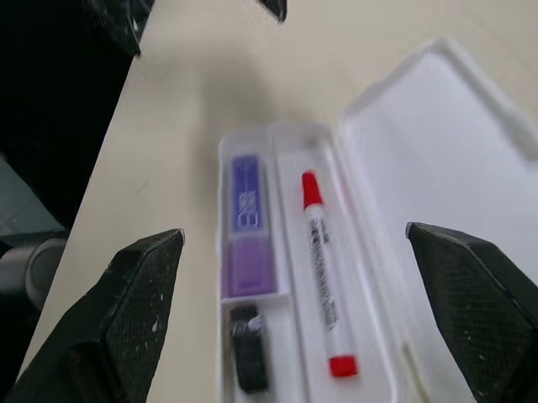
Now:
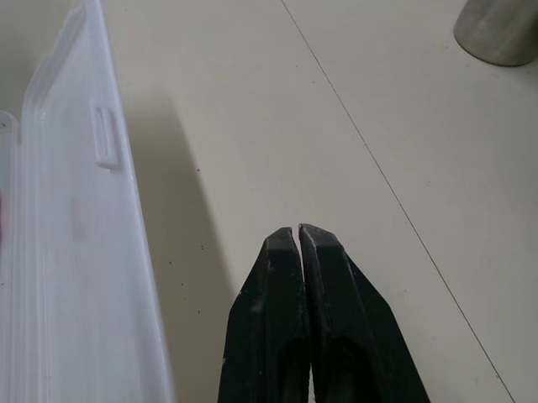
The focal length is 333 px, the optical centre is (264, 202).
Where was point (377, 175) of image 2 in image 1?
out of view
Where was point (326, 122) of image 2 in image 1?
out of view
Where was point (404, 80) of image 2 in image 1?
out of view
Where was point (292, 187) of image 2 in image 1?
out of view
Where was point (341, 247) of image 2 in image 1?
on the gripper
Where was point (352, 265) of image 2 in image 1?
on the gripper
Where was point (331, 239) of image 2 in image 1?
on the gripper
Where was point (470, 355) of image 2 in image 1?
out of view
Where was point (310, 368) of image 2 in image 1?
on the gripper
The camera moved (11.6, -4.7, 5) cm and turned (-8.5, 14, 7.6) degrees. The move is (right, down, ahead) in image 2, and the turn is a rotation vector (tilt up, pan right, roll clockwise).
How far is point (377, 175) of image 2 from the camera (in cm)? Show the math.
Match in image 1: out of view, so can't triangulate
Depth: about 21.5 cm
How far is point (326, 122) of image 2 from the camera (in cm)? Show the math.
Match in image 1: out of view, so can't triangulate
Depth: about 23.4 cm
